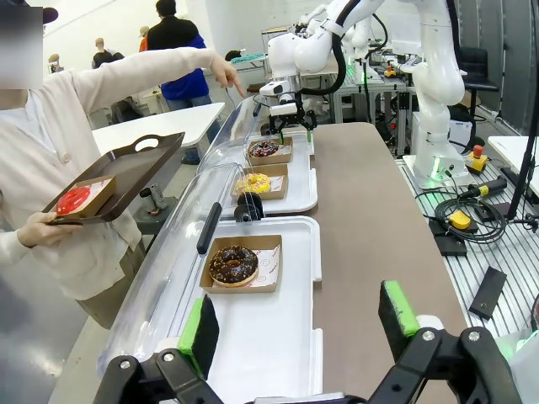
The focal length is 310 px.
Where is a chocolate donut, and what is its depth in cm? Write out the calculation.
Position in the image: (234, 264)
Edge pixels: (210, 266), (258, 266)
Span in the image = 258 - 210 = 48 px
Actual span ~ 9.2 cm
Depth = focal length * actual span / span in the image = 310 * 9.2 / 48 = 59.4 cm
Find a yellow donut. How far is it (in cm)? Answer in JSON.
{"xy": [253, 183], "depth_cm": 78.1}
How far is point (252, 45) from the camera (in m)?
3.931
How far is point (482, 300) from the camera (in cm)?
55.7
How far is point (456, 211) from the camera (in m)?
0.786
